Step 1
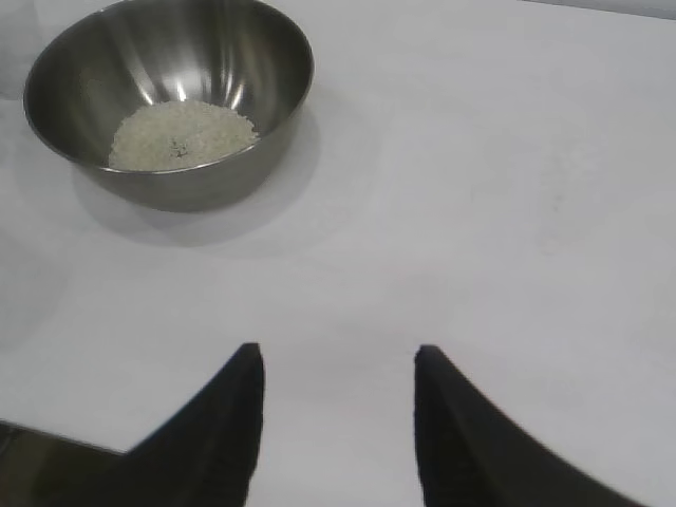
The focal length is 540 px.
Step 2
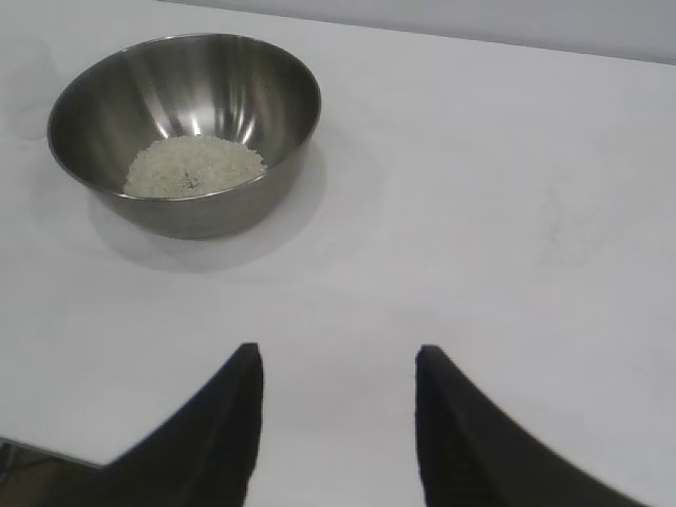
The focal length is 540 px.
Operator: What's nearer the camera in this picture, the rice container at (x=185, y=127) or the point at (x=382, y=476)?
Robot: That's the point at (x=382, y=476).
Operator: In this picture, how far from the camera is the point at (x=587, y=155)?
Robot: The point at (x=587, y=155) sits about 0.39 metres away.
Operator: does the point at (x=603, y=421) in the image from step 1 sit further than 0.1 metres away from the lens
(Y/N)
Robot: Y
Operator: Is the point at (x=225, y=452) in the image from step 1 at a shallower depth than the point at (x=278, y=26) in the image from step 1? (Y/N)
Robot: Y
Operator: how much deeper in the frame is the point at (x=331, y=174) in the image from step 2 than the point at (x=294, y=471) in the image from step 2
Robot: Estimated 0.13 metres.
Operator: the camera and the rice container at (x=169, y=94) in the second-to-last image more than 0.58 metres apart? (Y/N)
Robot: N
